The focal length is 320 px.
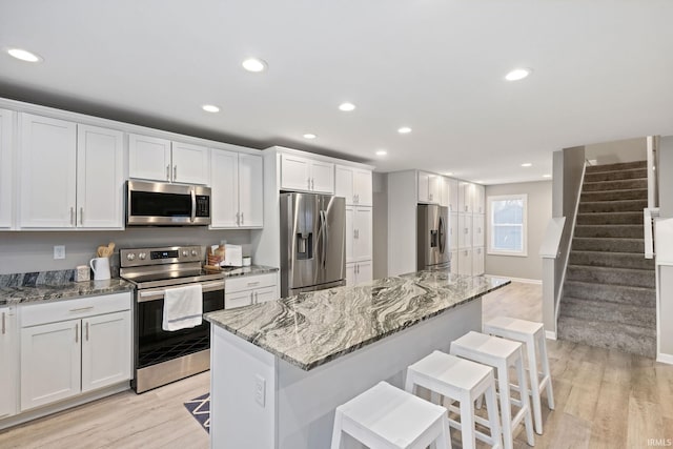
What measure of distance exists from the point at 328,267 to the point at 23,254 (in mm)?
2817

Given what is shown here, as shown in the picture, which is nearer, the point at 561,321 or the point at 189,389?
the point at 189,389

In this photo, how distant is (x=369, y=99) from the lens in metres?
2.54

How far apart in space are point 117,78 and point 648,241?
16.7ft

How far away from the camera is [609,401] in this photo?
2.55 meters

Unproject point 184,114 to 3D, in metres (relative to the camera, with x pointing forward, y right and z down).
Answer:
(2.92, -1.38, -1.01)

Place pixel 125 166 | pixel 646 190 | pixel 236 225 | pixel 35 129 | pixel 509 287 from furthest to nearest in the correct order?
pixel 509 287, pixel 646 190, pixel 236 225, pixel 125 166, pixel 35 129

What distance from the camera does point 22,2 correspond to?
4.81ft

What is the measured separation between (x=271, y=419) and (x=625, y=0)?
7.77 feet

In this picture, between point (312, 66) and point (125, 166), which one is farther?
point (125, 166)

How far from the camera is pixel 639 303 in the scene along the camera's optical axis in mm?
3977

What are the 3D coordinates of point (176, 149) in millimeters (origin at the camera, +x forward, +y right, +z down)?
(3186, -1594, -742)

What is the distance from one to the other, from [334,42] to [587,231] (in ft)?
18.1

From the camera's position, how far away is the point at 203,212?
10.9 ft

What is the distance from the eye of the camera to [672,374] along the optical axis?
3.02 metres

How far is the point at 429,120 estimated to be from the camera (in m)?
3.05

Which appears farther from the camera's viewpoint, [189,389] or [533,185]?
[533,185]

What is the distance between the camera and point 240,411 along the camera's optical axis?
153 centimetres

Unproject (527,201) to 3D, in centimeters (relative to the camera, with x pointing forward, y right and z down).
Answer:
(756, 450, -55)

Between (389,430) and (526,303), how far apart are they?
5.44 metres

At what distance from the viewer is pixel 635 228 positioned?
15.8ft

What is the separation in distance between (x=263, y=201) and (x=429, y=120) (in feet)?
6.81

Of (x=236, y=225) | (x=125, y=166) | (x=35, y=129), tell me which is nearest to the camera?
(x=35, y=129)
